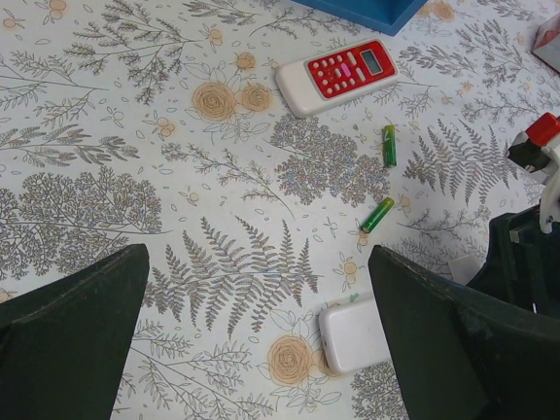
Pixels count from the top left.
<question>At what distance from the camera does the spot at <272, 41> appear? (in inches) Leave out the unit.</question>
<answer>15.0</answer>
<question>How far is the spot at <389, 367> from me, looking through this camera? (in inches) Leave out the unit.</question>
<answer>13.7</answer>
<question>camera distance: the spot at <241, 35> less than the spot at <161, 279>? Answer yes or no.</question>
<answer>no</answer>
